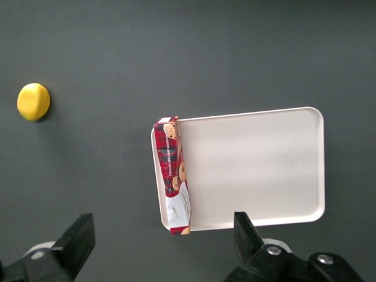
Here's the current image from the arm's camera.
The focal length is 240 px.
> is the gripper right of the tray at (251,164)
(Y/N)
N
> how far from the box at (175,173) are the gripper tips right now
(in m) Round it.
about 0.29 m
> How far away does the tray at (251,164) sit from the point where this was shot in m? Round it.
about 0.53 m
